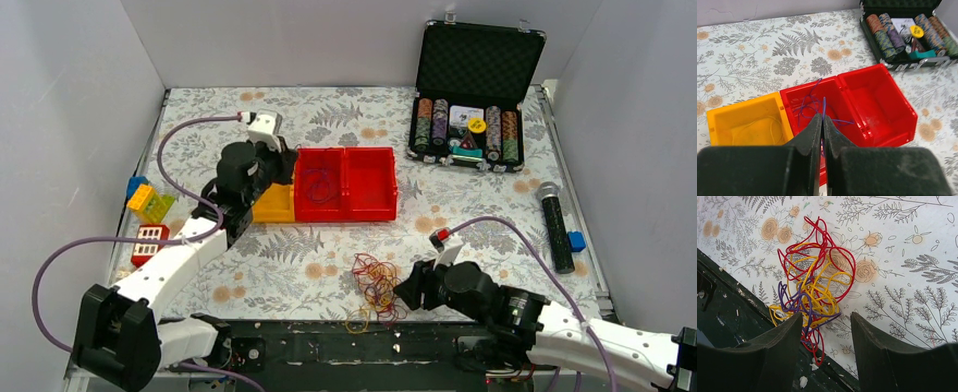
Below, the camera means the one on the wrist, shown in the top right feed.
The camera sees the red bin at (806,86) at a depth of 31 cm.
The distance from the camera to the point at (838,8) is 55 cm.
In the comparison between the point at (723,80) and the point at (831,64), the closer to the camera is the point at (723,80).
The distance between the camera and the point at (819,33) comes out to 49 cm.
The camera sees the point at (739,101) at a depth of 35 cm.
